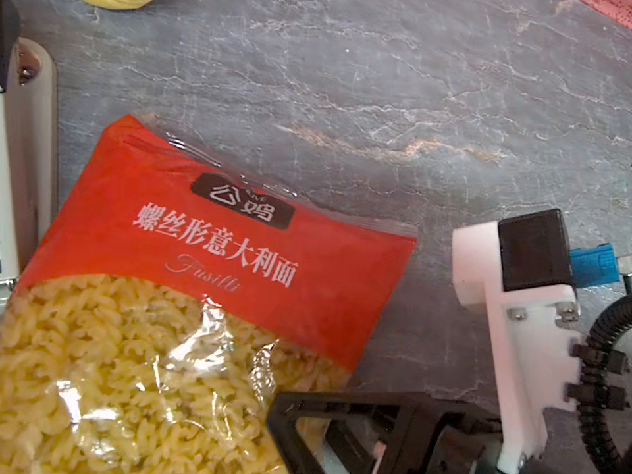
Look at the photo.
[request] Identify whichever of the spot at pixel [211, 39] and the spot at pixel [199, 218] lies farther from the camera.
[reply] For the spot at pixel [211, 39] versus the spot at pixel [199, 218], the deeper object is the spot at pixel [211, 39].
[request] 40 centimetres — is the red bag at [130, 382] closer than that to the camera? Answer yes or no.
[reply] yes
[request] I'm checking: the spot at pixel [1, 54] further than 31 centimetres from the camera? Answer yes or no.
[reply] no
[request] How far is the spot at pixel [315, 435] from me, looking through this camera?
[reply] From the viewpoint of this photo, the spot at pixel [315, 435] is 21.1 centimetres away.
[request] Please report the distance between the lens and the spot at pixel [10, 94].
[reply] The distance between the lens and the spot at pixel [10, 94] is 24.6 centimetres.
